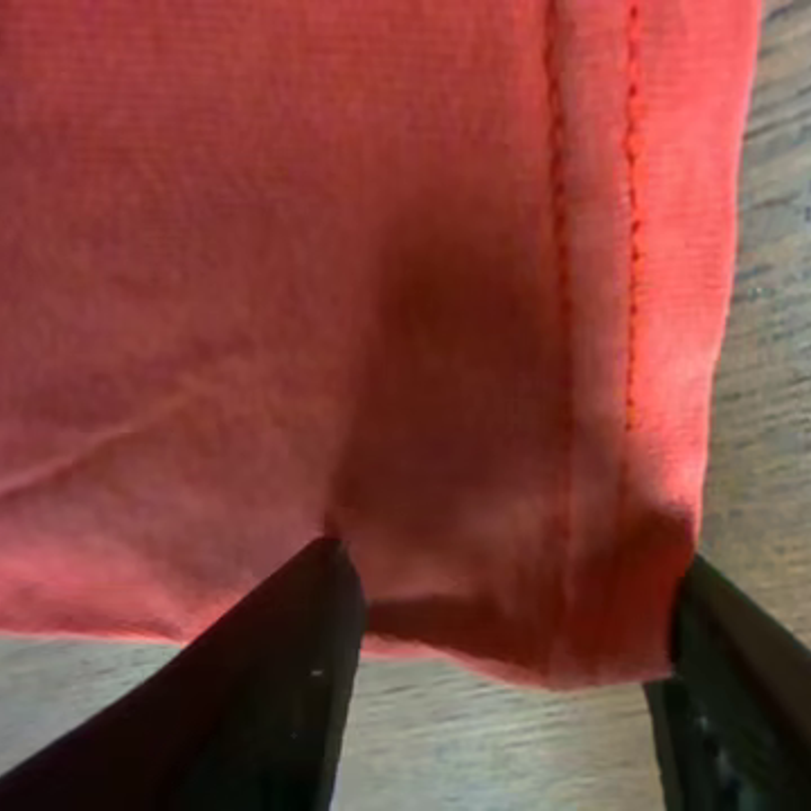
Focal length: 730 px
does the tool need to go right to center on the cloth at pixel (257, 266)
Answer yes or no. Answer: No.
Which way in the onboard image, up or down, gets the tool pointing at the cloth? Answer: Up.
